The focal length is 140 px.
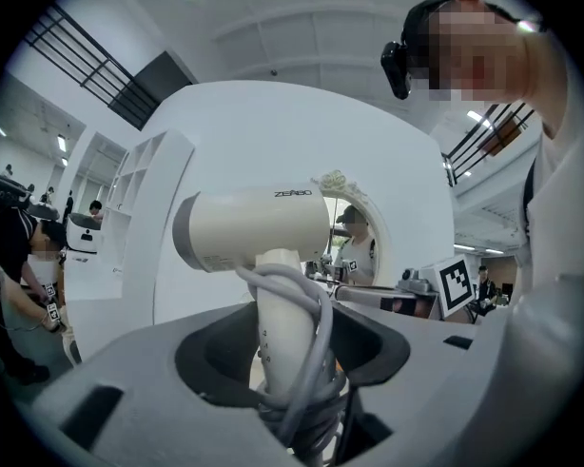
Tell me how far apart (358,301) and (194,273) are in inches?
33.04

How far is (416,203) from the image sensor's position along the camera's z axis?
21.52 inches

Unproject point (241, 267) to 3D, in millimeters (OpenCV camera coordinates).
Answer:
(-38, 25, 101)

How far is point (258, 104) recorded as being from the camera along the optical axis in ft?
2.92

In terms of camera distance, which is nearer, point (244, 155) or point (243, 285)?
point (243, 285)

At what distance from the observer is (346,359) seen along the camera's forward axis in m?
0.06

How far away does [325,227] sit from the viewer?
103 mm

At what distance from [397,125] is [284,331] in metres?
1.12

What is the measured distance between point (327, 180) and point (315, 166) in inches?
5.98

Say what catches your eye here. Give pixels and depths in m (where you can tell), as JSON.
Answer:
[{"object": "hair dryer", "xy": [255, 233], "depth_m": 0.099}, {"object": "grey cord", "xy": [312, 370]}]

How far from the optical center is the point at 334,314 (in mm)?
81

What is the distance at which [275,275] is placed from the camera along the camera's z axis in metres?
0.09

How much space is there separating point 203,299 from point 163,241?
0.56m

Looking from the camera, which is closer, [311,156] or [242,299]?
[242,299]

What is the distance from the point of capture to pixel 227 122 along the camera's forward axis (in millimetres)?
913

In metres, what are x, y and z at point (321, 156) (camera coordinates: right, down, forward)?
(0.156, -0.402, 0.684)

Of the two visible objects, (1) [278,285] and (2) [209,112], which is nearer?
(1) [278,285]

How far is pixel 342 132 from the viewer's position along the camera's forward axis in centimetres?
69.0
